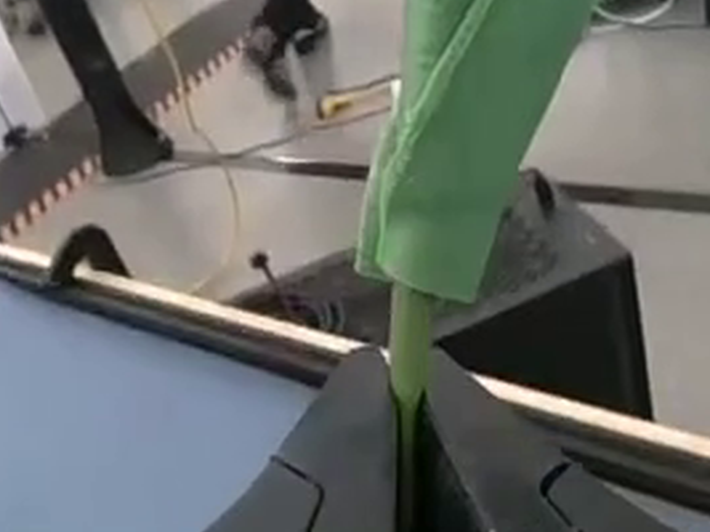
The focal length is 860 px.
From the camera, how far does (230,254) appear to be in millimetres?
2289

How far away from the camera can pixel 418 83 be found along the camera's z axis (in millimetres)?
87

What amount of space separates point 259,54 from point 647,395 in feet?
7.94

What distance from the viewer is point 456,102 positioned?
0.285 ft

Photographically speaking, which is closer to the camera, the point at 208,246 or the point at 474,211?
the point at 474,211

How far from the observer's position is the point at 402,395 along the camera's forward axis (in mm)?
90

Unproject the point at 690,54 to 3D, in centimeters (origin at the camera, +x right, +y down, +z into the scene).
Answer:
(94.7, -60.1, 245.6)

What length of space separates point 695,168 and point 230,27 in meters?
2.28

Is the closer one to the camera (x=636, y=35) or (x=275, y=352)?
(x=275, y=352)

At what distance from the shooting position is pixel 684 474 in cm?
42.3

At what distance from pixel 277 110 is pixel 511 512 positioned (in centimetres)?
290.8

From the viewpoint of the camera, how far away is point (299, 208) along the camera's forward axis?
2.38 meters

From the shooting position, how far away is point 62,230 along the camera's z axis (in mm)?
2670

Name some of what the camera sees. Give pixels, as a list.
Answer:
- green stem [405, 424]

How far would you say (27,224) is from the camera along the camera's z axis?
2.77 m

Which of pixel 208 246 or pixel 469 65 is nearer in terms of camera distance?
pixel 469 65

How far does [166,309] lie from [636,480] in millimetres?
369

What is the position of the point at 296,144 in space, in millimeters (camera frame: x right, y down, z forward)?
(-188, -380, 2678)
